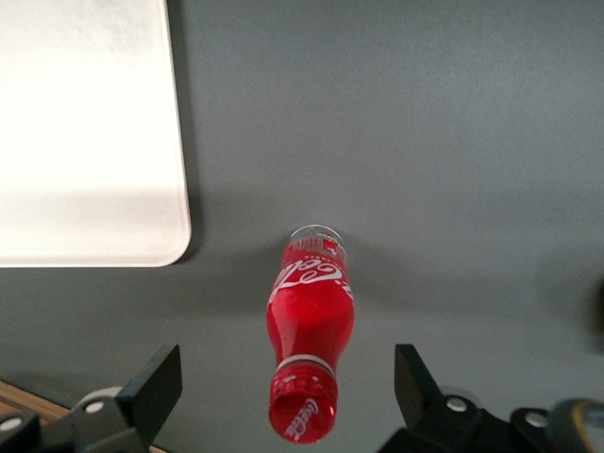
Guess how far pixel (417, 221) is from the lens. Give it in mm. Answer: 297 mm
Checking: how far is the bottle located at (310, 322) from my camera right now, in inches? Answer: 6.7 in
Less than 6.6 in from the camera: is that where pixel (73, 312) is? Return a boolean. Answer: false
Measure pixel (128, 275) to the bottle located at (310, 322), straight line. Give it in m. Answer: 0.216 m
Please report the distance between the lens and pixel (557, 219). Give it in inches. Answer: 11.6 in
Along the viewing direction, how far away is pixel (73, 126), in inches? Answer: 11.1 in
